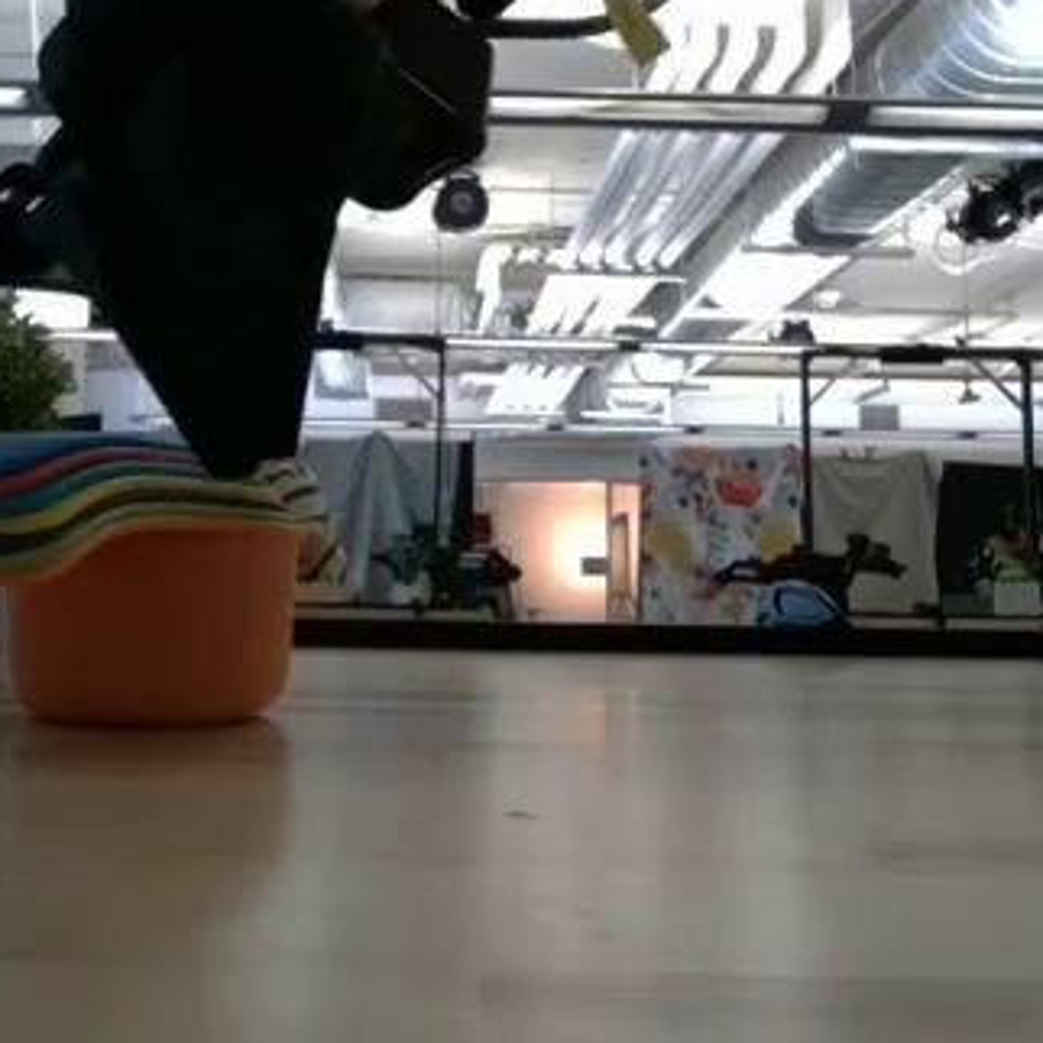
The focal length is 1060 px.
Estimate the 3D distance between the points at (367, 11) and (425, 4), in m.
0.03
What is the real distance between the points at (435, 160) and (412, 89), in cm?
2.6
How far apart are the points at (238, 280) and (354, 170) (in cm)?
3.8
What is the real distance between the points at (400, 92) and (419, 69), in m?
0.01
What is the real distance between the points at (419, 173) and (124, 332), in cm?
10.4
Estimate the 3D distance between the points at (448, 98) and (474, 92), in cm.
0.9
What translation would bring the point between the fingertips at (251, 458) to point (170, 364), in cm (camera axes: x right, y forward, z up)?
-1.8, 0.1, 2.1
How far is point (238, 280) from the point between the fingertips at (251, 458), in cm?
3.9
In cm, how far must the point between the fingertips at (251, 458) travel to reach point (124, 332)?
4.2
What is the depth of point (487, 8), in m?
0.21
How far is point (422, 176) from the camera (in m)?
0.30
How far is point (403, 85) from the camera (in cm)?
26.7
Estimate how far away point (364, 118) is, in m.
0.22
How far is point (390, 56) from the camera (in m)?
0.26
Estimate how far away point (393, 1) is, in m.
0.26
